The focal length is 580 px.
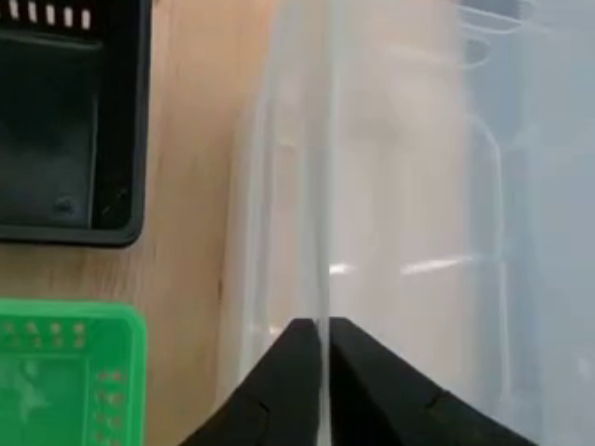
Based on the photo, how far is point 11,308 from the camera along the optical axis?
157mm

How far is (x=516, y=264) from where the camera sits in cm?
28.6

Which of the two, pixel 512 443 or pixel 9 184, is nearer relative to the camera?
pixel 512 443

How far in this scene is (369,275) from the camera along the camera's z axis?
256 mm

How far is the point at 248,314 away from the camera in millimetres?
239

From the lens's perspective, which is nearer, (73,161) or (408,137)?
(73,161)

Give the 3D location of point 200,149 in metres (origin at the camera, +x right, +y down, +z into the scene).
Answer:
(-0.043, -0.032, 0.253)

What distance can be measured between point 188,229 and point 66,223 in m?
0.050

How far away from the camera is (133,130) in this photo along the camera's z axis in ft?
0.609

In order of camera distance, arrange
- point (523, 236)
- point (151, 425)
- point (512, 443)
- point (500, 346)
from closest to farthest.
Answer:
point (512, 443)
point (151, 425)
point (500, 346)
point (523, 236)

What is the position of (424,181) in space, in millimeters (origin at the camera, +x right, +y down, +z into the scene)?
(60, -20, 280)

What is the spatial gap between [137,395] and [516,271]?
0.654 feet

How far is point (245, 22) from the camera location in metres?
0.276

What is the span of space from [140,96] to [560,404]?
233mm

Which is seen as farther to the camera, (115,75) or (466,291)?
(466,291)

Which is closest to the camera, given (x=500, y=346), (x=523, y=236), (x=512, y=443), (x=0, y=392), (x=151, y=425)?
(x=512, y=443)

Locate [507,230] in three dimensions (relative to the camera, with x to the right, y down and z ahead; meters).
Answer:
(0.103, 0.004, 0.290)

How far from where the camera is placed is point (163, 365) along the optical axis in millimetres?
226

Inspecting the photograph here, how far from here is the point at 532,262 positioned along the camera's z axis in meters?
0.290

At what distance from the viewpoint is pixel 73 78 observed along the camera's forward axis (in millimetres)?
236

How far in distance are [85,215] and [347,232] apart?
11.2 centimetres

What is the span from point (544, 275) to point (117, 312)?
0.216m

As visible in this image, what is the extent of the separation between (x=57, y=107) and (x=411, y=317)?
17.7cm
